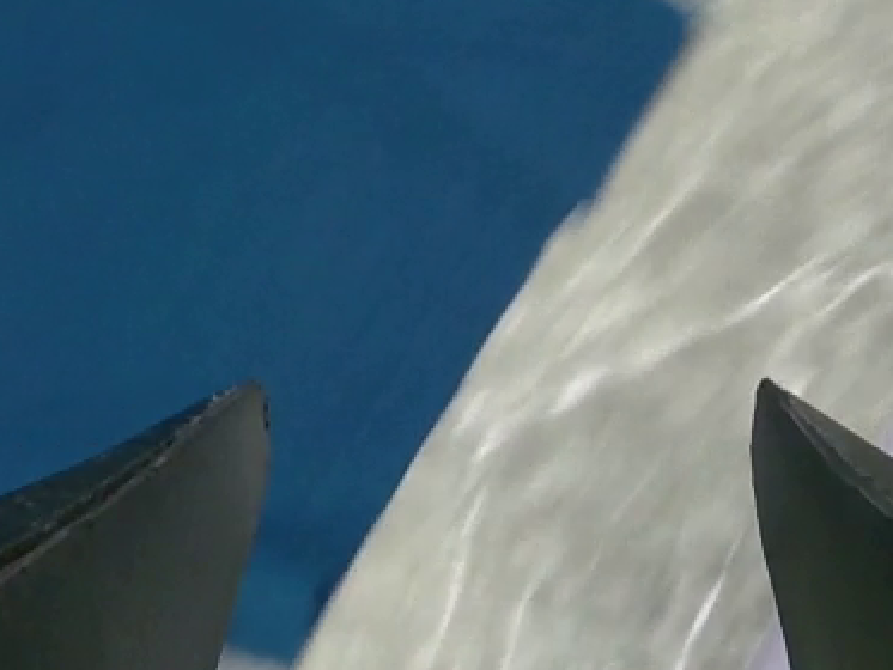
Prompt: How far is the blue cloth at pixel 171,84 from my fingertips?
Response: approx 243 millimetres

